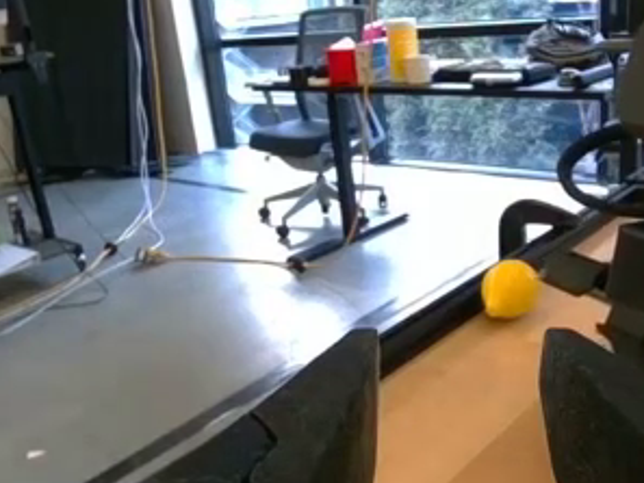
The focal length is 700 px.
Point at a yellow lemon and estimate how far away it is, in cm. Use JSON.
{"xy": [512, 278], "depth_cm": 52.5}
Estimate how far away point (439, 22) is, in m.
3.59
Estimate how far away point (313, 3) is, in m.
3.90
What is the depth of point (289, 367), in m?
1.93
